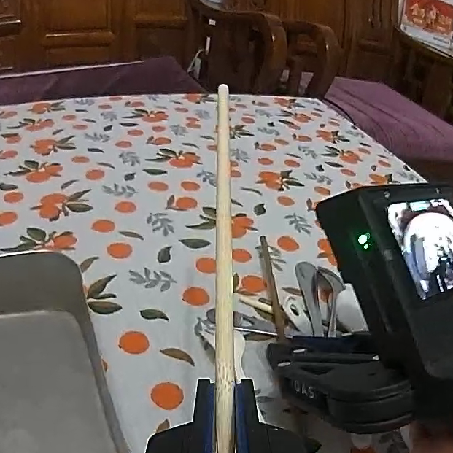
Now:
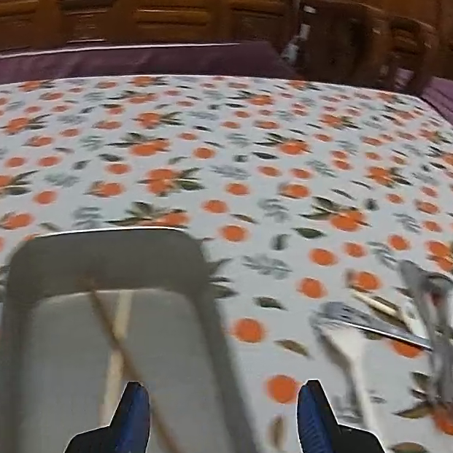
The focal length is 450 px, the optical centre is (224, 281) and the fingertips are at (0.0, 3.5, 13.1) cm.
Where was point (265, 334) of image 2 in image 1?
[149, 344]
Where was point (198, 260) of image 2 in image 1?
[77, 280]
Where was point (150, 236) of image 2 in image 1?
[30, 261]
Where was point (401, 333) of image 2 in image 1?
[287, 331]
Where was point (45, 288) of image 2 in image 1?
out of view
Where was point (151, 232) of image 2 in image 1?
[32, 256]
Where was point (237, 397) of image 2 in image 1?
[119, 409]
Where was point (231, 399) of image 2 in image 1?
[113, 411]
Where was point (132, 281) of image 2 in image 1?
[21, 305]
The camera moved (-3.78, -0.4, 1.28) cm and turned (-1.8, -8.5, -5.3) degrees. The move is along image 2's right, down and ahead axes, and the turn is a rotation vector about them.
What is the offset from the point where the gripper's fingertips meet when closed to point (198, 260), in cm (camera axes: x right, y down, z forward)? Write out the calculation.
In image 1: (77, 280)
Lens distortion: too large to triangulate
Estimated depth ≈ 28.1 cm
Right of the camera = (x − centre x) × depth / focal length = (198 − 224) × 28.1 / 450 = -1.6 cm
Down from the camera = (y − centre y) × depth / focal length = (260 − 281) × 28.1 / 450 = -1.3 cm
Offset = (right, down, depth) − fingertips = (-1.6, -1.3, 28.1) − (0.0, 3.5, 13.1) = (-1.6, -4.8, 15.0) cm
Between the fingers? no
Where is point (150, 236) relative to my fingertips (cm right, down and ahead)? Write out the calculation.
In image 1: (30, 261)
Lens distortion: too large to triangulate
Estimated depth ≈ 28.4 cm
Right of the camera = (x − centre x) × depth / focal length = (150 − 224) × 28.4 / 450 = -4.7 cm
Down from the camera = (y − centre y) × depth / focal length = (236 − 281) × 28.4 / 450 = -2.8 cm
Offset = (right, down, depth) − fingertips = (-4.7, -2.8, 28.4) − (0.0, 3.5, 13.1) = (-4.7, -6.3, 15.3) cm
Between the fingers? no
